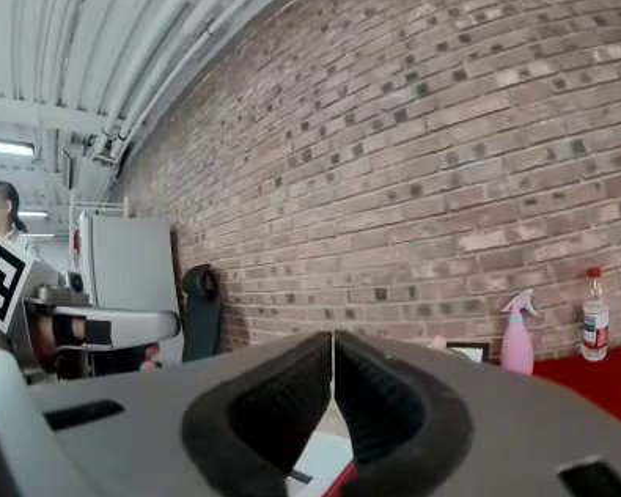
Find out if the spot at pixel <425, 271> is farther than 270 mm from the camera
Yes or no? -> yes
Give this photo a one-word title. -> Brickwork
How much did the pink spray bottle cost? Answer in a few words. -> Can't tell from the photo.
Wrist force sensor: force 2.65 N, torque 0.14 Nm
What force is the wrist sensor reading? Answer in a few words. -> 2.65 N
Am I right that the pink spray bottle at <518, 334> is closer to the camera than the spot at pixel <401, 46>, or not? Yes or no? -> yes
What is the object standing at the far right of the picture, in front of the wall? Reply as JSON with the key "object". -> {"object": "clear plastic bottle with a red cap"}
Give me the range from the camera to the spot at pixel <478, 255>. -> 533 mm or so.
